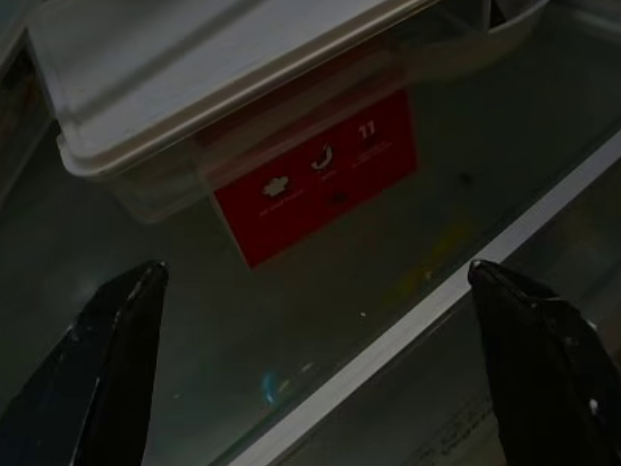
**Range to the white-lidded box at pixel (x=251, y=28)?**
roughly 262 mm

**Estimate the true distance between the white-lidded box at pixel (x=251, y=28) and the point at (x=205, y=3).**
roughly 35 mm

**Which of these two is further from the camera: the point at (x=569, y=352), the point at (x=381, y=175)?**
the point at (x=381, y=175)

